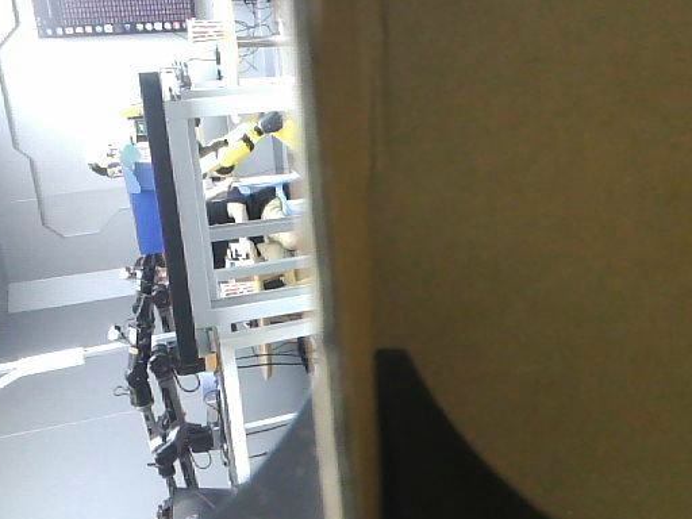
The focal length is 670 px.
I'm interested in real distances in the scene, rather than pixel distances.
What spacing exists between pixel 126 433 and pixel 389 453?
3.35 metres

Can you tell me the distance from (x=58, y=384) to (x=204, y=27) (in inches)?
77.07

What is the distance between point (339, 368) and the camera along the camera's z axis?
0.11 metres

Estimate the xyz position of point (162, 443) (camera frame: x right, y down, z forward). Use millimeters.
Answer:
(-567, 571, 2134)

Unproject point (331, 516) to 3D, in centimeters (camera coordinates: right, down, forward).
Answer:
(-0.1, 2.7, 7.1)

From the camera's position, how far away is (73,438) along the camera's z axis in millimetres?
3170

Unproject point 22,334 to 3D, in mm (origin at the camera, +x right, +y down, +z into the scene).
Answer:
(-2008, 462, 4272)

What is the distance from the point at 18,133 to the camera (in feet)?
14.34

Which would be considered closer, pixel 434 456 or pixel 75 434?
pixel 434 456

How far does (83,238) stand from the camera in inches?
184.33

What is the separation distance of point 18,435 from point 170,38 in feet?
8.71

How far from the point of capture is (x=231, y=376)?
1.97 m

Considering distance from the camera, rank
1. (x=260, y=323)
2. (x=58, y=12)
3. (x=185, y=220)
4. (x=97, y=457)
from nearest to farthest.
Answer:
(x=185, y=220) < (x=260, y=323) < (x=97, y=457) < (x=58, y=12)

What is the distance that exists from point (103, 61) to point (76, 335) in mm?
1784

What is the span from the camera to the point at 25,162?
4.43 m

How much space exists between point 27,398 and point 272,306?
223.3 centimetres

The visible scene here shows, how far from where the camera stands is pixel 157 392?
2003 millimetres

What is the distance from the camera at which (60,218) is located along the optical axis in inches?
180.82

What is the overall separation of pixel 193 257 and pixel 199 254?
14 mm

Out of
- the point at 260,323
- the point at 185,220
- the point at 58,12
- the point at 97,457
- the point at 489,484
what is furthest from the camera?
the point at 58,12

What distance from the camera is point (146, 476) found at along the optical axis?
294.7 centimetres

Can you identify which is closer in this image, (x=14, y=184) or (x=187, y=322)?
(x=187, y=322)

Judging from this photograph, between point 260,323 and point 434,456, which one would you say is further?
point 260,323
